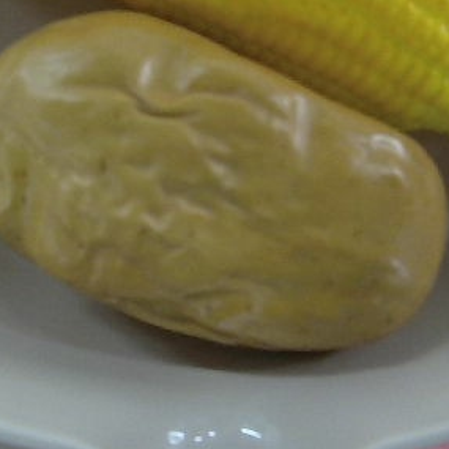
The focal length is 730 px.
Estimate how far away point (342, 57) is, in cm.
14.7
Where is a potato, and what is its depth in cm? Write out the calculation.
Position in the image: (219, 202)
Edges: (139, 317), (260, 67)
Size in the image = sqrt((260 - 139)**2 + (317 - 67)**2) = 278 px
Actual size ~ 5.2 cm
Distance from the camera = focal length * actual size / size in the image = 730 * 5.2 / 278 = 13.7 cm
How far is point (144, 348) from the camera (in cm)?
14.8
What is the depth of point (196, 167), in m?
0.13
